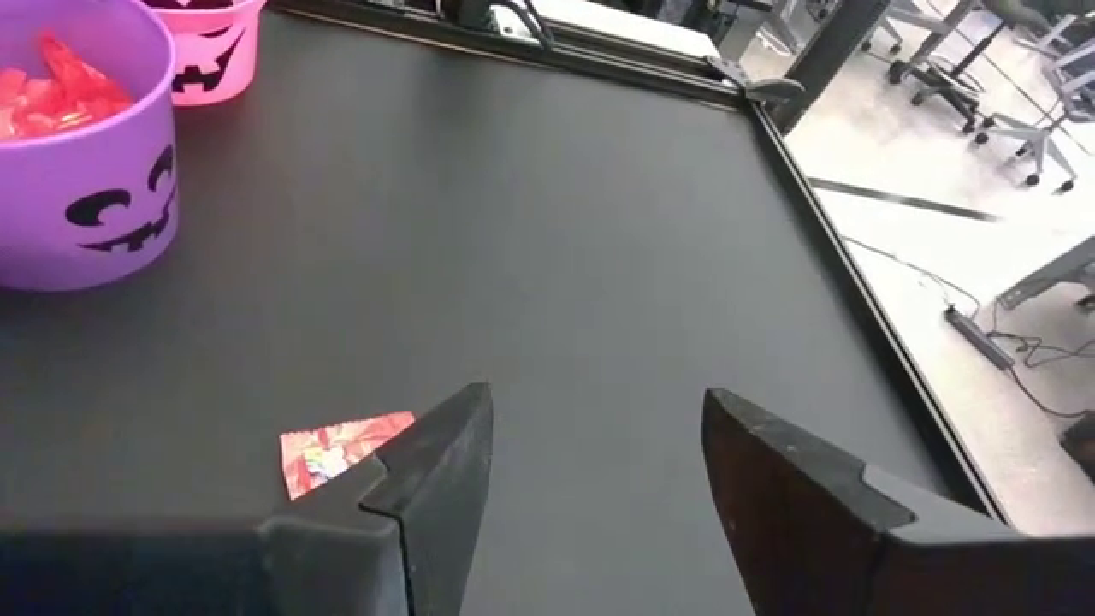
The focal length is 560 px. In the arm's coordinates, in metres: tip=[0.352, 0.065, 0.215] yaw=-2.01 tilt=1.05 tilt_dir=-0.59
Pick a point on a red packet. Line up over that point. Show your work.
Red packet: at (320, 452)
Going straight down, the gripper lands at: (458, 614)
Offset right in the image ≈ -0.085 m
Offset up in the image ≈ 0.072 m
Image right, in the arm's axes = (cos(yaw), sin(yaw)) = (cos(-2.01), sin(-2.01)) = (-0.425, -0.905)
Image up, in the arm's axes = (-sin(yaw), cos(yaw)) = (0.905, -0.425)
Move = offset right × image right + offset up × image up = -0.085 × (-0.425, -0.905) + 0.072 × (0.905, -0.425) = (0.101, 0.046) m
Goal = tip + move = (0.352, 0.065) + (0.101, 0.046) = (0.453, 0.111) m
Distance to move = √(0.101² + 0.046²) = 0.111 m
Lined up before the move (within 0.02 m)? 0.111 ≥ 0.02, so no
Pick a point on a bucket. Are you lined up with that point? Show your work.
Bucket: at (89, 204)
Going straight down, the gripper lands at: (458, 614)
Offset right in the image ≈ -0.208 m
Offset up in the image ≈ 0.152 m
Image right, in the arm's axes = (cos(yaw), sin(yaw)) = (cos(-2.01), sin(-2.01)) = (-0.425, -0.905)
Image up, in the arm's axes = (-sin(yaw), cos(yaw)) = (0.905, -0.425)
Move = offset right × image right + offset up × image up = -0.208 × (-0.425, -0.905) + 0.152 × (0.905, -0.425) = (0.226, 0.124) m
Goal = tip + move = (0.352, 0.065) + (0.226, 0.124) = (0.578, 0.189) m
Distance to move = √(0.226² + 0.124²) = 0.258 m
Lined up (within 0.02 m)? 0.258 ≥ 0.02, so no
